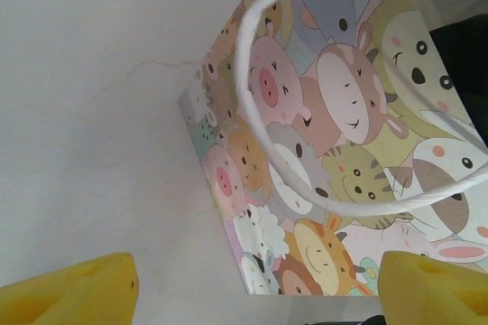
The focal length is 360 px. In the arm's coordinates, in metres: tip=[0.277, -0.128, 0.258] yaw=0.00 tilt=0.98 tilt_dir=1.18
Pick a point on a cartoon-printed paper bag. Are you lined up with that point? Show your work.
Cartoon-printed paper bag: at (364, 116)
Going straight down, the gripper lands at: (112, 288)
Gap right in the image ≈ 0.073 m
Gap up in the image ≈ 0.074 m
Image right, in the arm's axes = (cos(yaw), sin(yaw)) = (cos(0.00), sin(0.00)) = (1.000, 0.000)
Image up, in the arm's axes = (-sin(yaw), cos(yaw)) = (0.000, 1.000)
Move = gap right * image right + gap up * image up = 0.073 * (1.000, 0.000) + 0.074 * (0.000, 1.000) = (0.073, 0.074) m
Target = tip + move = (0.277, -0.128) + (0.073, 0.074) = (0.350, -0.054) m
Distance to move = sqrt(0.073^2 + 0.074^2) = 0.104 m
Lined up (within 0.02 m)? 0.104 >= 0.02, so no
